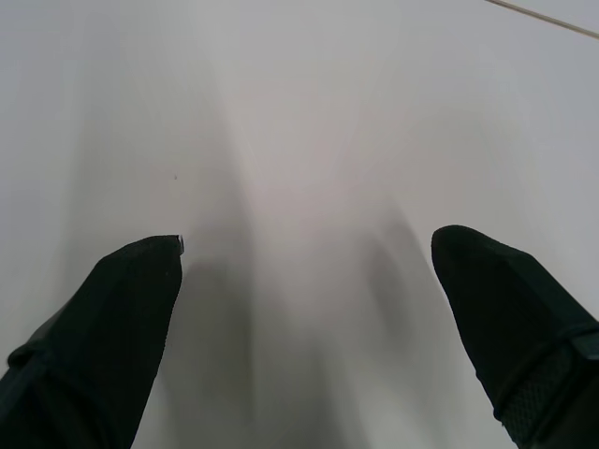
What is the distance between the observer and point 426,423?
0.342 feet

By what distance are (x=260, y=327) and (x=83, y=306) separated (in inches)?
2.28

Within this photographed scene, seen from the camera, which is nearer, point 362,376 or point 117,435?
point 117,435

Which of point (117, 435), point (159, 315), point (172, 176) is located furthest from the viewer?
point (172, 176)

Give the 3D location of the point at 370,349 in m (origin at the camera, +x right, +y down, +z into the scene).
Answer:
(0.023, 0.039, 0.112)

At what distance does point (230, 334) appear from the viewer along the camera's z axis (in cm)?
10.8

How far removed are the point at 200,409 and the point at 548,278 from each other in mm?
85

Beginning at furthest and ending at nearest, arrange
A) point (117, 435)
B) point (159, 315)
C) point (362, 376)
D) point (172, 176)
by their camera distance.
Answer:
point (172, 176), point (362, 376), point (159, 315), point (117, 435)

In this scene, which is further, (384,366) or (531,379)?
(384,366)

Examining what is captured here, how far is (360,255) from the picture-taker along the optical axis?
127 mm

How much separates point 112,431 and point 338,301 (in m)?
0.073

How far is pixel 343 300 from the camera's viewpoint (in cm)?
11.9

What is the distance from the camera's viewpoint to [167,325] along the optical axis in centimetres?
8.8

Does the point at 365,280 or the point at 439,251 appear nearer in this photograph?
the point at 439,251

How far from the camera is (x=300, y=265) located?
123mm

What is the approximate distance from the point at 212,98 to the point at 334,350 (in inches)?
4.42

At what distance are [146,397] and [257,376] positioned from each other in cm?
3.7

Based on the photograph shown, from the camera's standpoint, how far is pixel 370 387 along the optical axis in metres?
0.107

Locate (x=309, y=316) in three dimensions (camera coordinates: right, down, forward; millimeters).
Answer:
(5, 29, 115)

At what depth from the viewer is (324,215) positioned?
0.133m

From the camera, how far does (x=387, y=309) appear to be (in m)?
0.119

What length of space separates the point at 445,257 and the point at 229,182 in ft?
0.256

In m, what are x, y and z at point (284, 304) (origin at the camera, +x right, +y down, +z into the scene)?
(-0.003, 0.026, 0.116)
